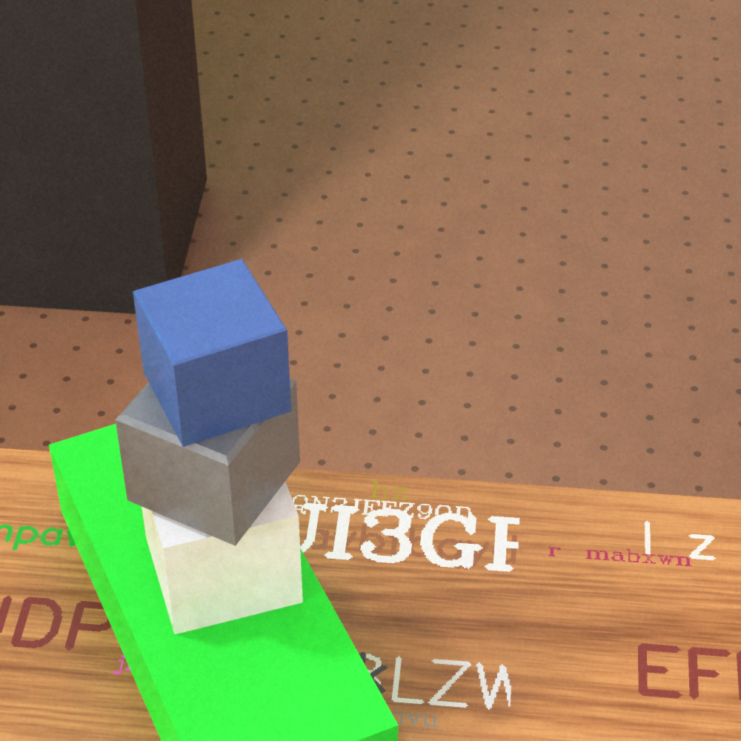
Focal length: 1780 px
farthest of the block at (213, 351) and the spot at pixel (136, 347): The spot at pixel (136, 347).
real distance the spot at pixel (585, 71) to the block at (213, 351): 6.5 feet.
the spot at pixel (136, 384) ↔ the spot at pixel (645, 202) distance: 2.1 feet.
depth at the spot at pixel (585, 71): 7.6 feet.
